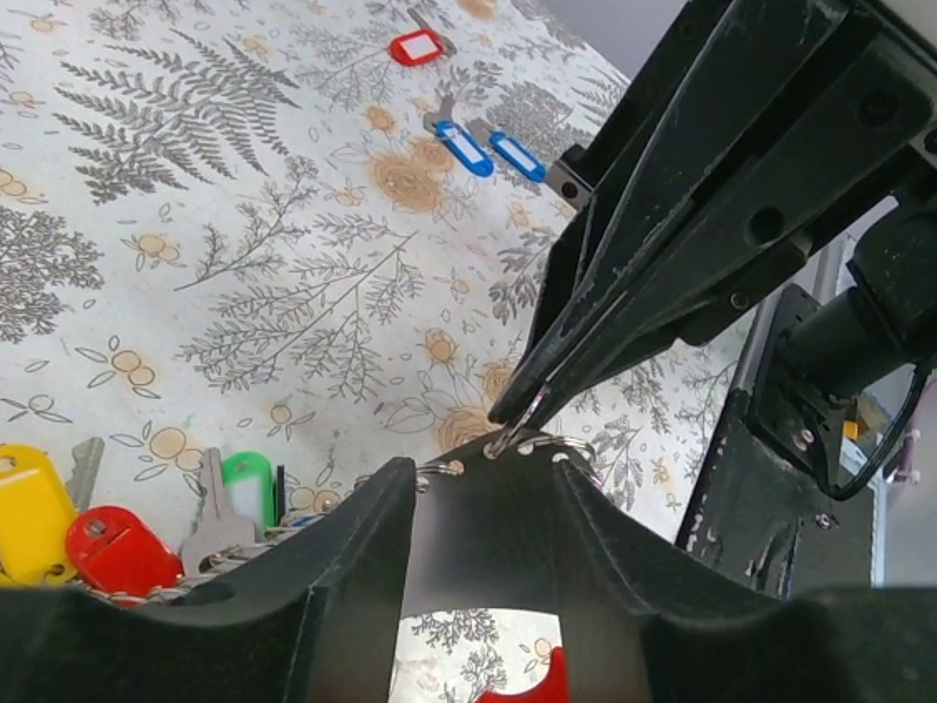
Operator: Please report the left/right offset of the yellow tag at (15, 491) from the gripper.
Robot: 14.1 centimeters to the left.
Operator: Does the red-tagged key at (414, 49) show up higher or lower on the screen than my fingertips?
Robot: Higher.
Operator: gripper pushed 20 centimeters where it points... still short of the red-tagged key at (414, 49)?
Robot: Yes.
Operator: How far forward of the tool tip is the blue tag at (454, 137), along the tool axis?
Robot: About 31.2 centimeters.
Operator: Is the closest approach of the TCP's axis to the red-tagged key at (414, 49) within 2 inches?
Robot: No.
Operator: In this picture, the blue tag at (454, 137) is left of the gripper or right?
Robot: Left.
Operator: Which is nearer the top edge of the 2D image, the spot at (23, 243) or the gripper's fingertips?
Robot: The spot at (23, 243).
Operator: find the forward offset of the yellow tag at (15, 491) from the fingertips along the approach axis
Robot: About 2.0 centimeters.
